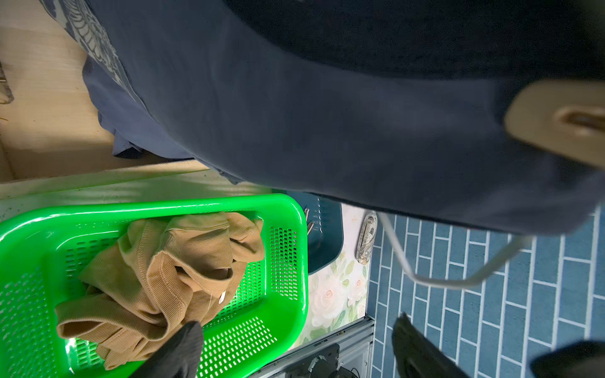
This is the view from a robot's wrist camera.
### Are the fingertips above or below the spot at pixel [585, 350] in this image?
Above

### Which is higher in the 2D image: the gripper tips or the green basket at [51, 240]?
The green basket at [51, 240]

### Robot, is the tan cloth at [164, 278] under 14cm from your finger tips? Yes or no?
No

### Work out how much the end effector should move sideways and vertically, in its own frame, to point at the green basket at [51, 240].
Left by 28.3cm, then down by 5.8cm

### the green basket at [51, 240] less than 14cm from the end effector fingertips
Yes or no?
No

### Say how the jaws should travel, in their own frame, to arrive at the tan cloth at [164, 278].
Left by 15.8cm, then down by 10.5cm, then forward by 12.8cm

